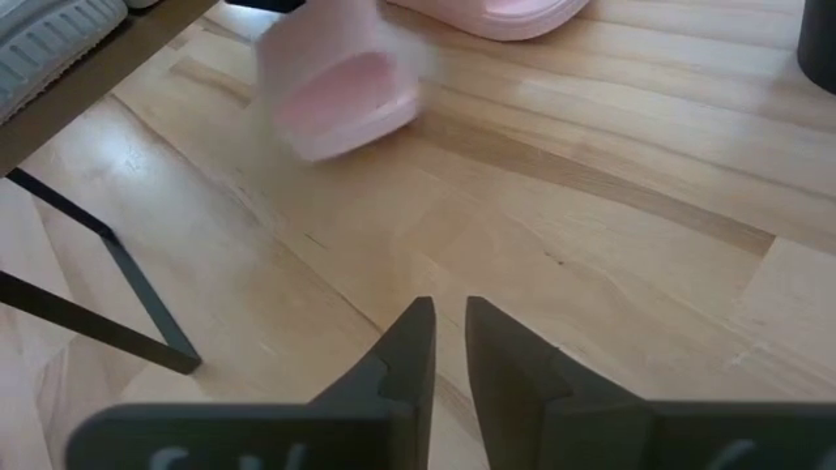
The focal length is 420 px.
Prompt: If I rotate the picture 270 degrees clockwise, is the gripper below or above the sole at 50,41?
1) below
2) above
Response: 2

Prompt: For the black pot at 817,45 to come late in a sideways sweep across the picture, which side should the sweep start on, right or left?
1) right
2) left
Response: 2

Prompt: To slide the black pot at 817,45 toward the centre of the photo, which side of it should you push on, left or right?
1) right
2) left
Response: 1

